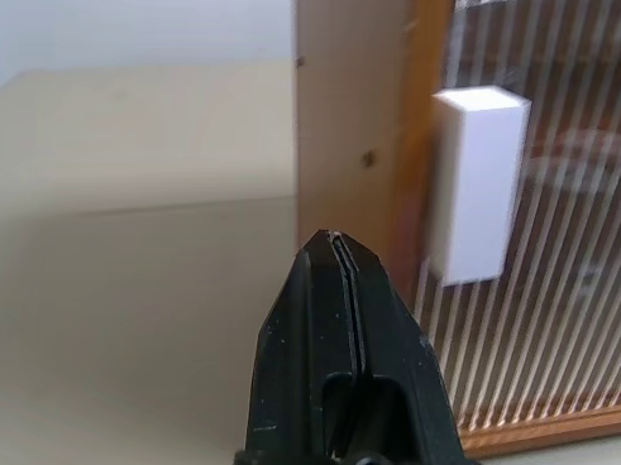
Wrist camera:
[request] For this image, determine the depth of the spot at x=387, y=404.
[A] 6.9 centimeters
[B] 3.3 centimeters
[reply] A
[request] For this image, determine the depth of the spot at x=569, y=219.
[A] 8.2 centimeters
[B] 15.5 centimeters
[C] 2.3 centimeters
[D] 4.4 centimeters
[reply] B
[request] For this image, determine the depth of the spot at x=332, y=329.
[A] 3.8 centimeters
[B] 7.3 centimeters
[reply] B
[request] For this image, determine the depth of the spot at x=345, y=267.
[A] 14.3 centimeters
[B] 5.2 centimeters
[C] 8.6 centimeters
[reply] C
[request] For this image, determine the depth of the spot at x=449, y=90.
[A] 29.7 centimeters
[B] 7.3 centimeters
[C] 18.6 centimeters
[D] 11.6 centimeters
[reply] D
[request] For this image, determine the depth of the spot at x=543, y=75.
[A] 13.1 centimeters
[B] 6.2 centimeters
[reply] A
